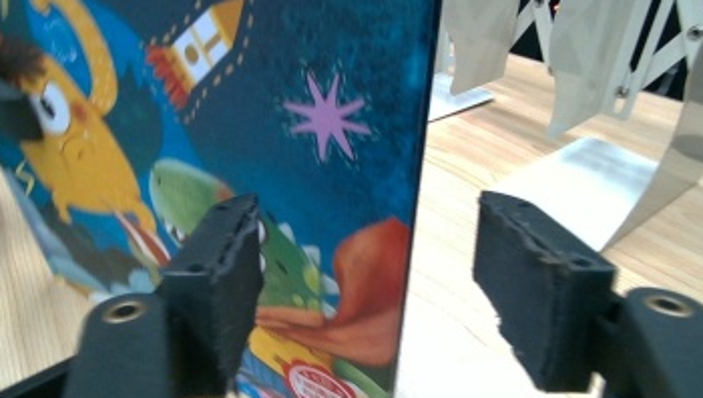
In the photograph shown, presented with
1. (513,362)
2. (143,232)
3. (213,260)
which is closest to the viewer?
(213,260)

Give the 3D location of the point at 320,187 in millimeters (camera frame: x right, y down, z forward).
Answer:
(-8, -3, 116)

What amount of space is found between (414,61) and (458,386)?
16.4cm

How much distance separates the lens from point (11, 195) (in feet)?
1.063

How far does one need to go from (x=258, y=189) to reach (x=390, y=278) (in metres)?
0.042

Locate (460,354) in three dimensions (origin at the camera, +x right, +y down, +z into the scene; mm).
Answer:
(53, 75, 215)

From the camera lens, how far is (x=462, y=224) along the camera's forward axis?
0.293 m

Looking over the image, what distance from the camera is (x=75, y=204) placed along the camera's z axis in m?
0.196

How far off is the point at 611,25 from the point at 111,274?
0.367m

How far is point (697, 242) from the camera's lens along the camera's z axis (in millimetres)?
277

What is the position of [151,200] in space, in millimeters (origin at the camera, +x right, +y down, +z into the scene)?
(-76, 0, 162)

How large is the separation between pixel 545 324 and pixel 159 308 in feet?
0.200

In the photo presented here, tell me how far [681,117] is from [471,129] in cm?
18.3

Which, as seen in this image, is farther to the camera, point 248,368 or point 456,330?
point 456,330

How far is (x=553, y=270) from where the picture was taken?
0.233 ft

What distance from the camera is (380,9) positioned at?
86 millimetres

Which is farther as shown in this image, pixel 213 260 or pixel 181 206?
pixel 181 206

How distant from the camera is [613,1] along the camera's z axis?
311 mm

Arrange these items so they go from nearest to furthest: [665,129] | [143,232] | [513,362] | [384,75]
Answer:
[384,75], [143,232], [513,362], [665,129]

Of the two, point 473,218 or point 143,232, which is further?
point 473,218

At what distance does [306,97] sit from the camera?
105 mm

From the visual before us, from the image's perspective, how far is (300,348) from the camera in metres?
0.156

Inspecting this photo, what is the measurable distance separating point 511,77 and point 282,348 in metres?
0.433
